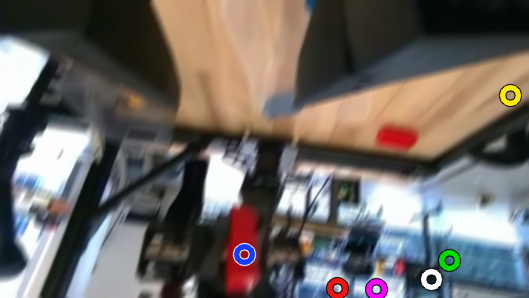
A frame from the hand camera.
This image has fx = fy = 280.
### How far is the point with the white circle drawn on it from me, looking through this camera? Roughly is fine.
~11 ft.

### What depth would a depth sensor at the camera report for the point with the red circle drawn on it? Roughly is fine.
~12 ft.

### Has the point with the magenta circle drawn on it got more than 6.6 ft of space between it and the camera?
Yep.

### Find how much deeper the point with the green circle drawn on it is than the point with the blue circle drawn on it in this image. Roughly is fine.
~12 ft.

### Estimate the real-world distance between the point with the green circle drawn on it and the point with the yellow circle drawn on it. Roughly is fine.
~15 ft.

